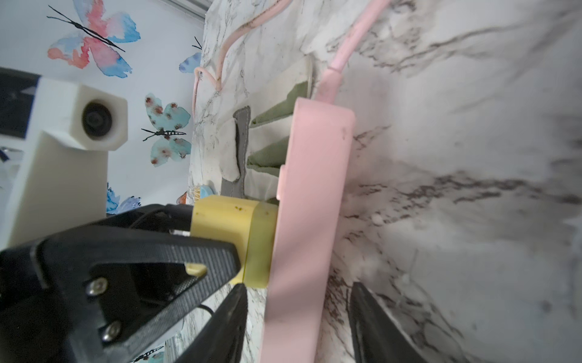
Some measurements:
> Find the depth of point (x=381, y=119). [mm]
Estimated at 102 mm.
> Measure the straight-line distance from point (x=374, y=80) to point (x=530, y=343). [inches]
Best guess: 4.3 in.
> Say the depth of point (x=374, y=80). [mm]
About 106 mm from the camera.
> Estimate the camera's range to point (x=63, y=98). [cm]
8.9 cm, roughly.
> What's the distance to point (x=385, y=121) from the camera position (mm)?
Close to 100 mm.
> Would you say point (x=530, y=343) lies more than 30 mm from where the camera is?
Yes.
